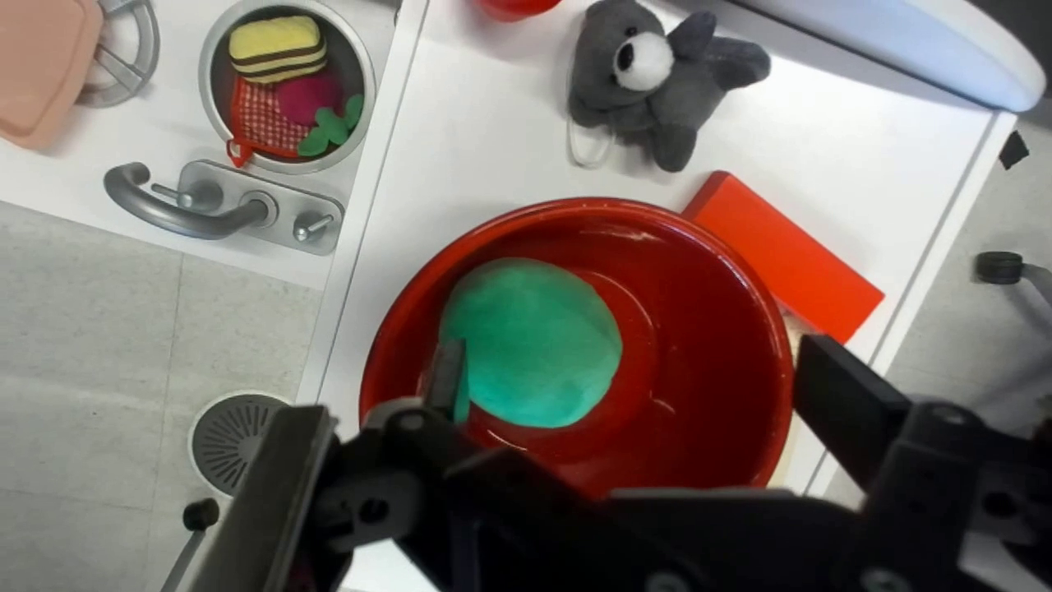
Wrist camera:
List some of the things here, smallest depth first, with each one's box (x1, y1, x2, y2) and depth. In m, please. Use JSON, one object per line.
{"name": "gray stuffed animal", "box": [569, 0, 770, 172], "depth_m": 0.204}
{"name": "green round cloth", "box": [440, 258, 622, 428], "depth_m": 0.204}
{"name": "red bowl", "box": [359, 198, 792, 498], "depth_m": 0.253}
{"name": "red box", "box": [683, 171, 884, 344], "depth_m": 0.256}
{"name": "red mesh bag", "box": [227, 76, 311, 168], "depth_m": 0.587}
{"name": "purple plush beet toy", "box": [276, 71, 343, 127], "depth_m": 0.592}

